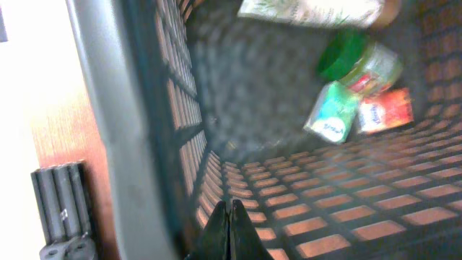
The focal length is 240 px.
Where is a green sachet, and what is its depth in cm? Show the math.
Pixel: (332, 112)
Endpoints: (322, 138), (346, 88)
Size in pixels = sqrt((346 - 322)^2 + (138 - 88)^2) = 55 px
Real size: about 7.9 cm
Distance = focal length * real size / size in pixels = 240 * 7.9 / 55 = 34.5 cm
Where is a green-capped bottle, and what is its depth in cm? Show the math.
Pixel: (346, 55)
Endpoints: (327, 47), (396, 82)
Size in pixels = sqrt((396 - 327)^2 + (82 - 47)^2) = 77 px
Real size: about 10.0 cm
Distance = focal length * real size / size in pixels = 240 * 10.0 / 77 = 31.2 cm
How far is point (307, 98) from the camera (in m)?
0.351
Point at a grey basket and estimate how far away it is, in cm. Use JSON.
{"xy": [108, 108], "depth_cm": 8.1}
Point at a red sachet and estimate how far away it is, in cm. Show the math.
Pixel: (382, 109)
Endpoints: (358, 118), (411, 104)
Size in pixels = sqrt((411 - 358)^2 + (118 - 104)^2) = 55 px
Real size: about 8.5 cm
Distance = focal length * real size / size in pixels = 240 * 8.5 / 55 = 37.1 cm
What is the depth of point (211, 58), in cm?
33.0
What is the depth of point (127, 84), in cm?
8.1
